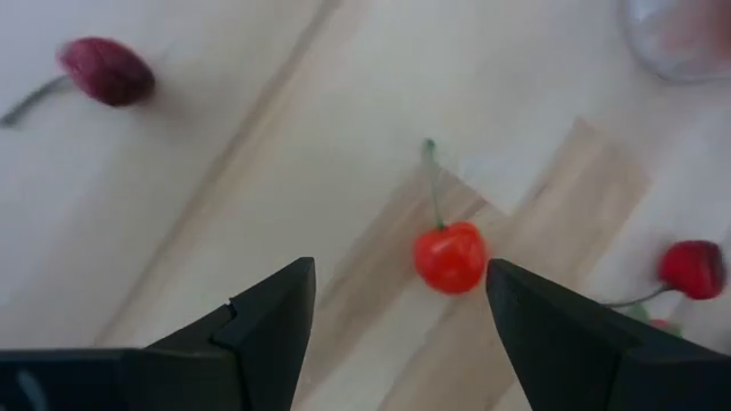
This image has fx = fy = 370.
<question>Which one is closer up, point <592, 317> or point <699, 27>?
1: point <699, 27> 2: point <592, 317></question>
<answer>2</answer>
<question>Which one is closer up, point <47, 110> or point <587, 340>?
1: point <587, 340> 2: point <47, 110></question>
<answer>1</answer>
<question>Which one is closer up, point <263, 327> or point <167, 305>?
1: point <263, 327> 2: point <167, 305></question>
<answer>1</answer>
